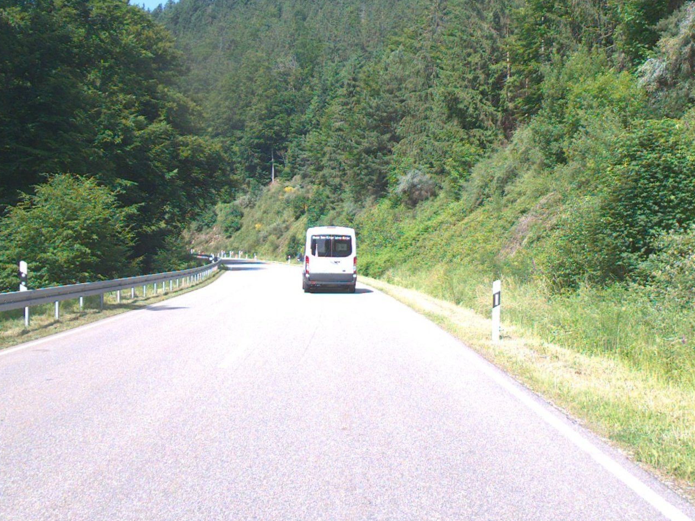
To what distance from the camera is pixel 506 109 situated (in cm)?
6499

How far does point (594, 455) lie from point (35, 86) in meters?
55.7

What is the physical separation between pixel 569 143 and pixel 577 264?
1663 cm

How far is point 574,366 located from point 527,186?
31017 mm

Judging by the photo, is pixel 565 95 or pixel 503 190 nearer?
pixel 565 95

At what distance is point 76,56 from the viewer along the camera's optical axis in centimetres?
6442

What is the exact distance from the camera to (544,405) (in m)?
9.09

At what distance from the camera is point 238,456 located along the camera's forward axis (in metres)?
6.73

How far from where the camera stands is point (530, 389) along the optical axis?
1024 centimetres

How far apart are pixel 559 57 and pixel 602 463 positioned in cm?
4003

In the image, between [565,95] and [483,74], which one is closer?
[565,95]

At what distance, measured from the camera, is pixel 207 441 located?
7.36m

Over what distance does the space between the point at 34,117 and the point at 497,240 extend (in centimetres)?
3285

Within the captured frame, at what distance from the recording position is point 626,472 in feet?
20.6

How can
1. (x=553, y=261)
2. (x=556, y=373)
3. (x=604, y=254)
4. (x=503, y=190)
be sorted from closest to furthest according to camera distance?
(x=556, y=373) → (x=604, y=254) → (x=553, y=261) → (x=503, y=190)

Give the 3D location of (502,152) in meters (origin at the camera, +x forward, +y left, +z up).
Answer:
(54.19, -9.53, 6.30)

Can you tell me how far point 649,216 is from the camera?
66.0 ft

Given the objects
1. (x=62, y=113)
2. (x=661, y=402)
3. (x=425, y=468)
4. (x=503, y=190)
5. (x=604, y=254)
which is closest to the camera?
(x=425, y=468)

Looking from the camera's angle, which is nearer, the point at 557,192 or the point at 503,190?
the point at 557,192

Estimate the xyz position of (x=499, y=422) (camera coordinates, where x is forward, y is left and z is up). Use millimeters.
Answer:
(8120, -1395, -1420)

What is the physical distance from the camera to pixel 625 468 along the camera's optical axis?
252 inches

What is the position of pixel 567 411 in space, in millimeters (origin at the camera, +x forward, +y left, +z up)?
(8707, -2161, -1421)

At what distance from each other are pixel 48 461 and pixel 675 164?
1678cm
